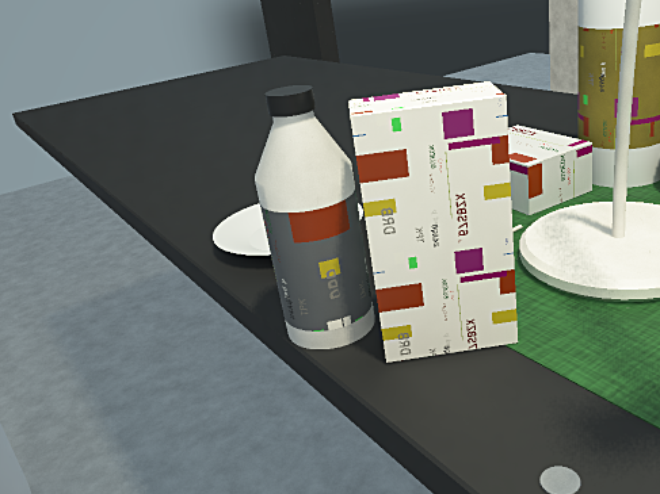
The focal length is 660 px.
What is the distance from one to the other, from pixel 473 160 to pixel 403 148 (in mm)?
42

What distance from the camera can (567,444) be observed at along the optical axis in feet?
1.12

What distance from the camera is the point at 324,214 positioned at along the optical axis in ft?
1.39

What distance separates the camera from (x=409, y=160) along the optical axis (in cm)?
37.6

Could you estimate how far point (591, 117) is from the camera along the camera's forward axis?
2.060ft

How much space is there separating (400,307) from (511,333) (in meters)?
0.08

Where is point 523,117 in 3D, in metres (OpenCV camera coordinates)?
(0.277, -0.187, 0.924)

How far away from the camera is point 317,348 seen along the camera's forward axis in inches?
18.29

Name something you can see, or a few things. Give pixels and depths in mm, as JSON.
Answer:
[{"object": "box", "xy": [438, 218], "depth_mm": 391}, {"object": "bottle", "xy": [607, 15], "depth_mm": 576}, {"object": "coin", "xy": [560, 482], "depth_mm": 316}]

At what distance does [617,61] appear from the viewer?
0.59 m

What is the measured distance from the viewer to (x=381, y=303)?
1.362ft

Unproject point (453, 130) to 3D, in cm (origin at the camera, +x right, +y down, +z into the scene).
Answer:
(7.0, -6.6, 36.9)

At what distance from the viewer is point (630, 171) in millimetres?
626

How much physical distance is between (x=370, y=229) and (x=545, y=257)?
0.17 m
